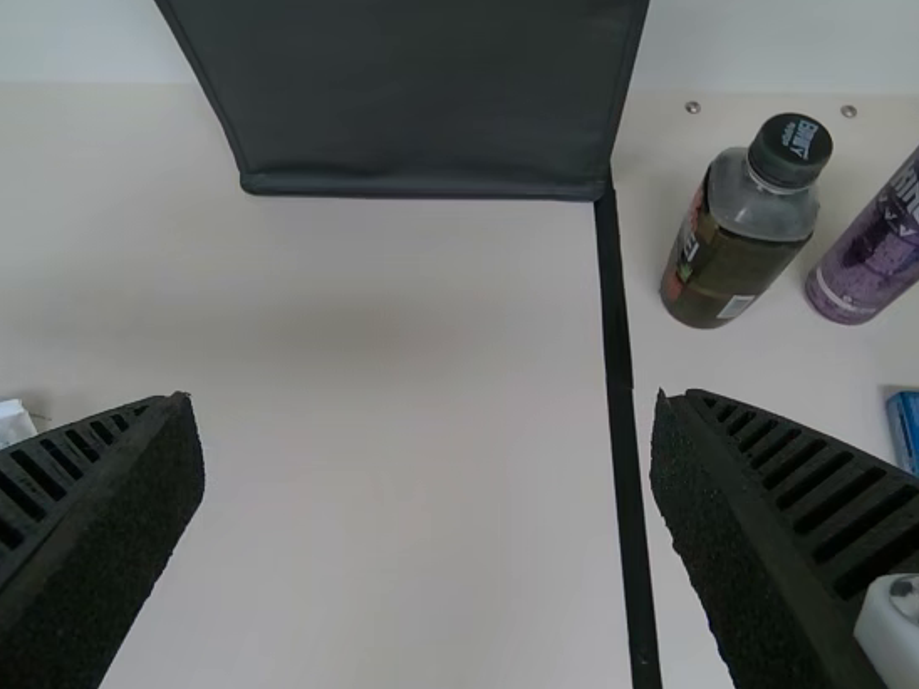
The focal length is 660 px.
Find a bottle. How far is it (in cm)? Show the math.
Location: (750, 218)
Endpoints: (694, 197), (803, 245)
Apparent size = sqrt((803 - 694)**2 + (245 - 197)**2) = 119 px
Real size ~ 7.0 cm
Distance from the camera = focal length * real size / apparent size = 660 * 7.0 / 119 = 38.8 cm
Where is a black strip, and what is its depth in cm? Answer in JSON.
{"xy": [609, 243], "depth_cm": 52.3}
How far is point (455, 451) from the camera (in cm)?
45.1
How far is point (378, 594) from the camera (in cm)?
41.2
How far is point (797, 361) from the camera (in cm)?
48.3
